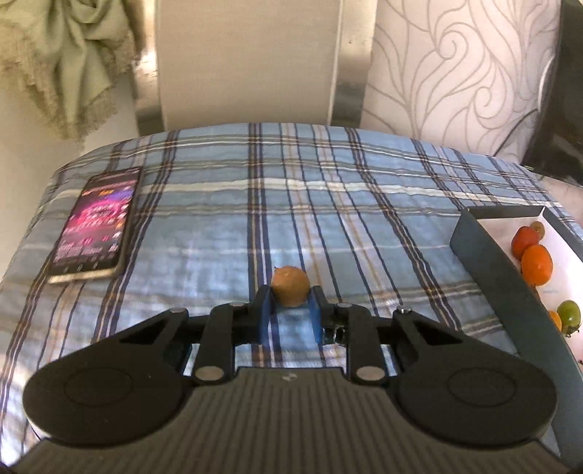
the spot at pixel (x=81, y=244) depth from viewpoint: 7.1 inches
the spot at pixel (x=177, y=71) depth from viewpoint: 14.0 inches
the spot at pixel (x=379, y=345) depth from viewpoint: 2.8 inches
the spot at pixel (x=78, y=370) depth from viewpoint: 1.9 inches
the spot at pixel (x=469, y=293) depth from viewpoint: 7.0 inches
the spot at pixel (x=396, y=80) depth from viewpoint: 17.0 inches
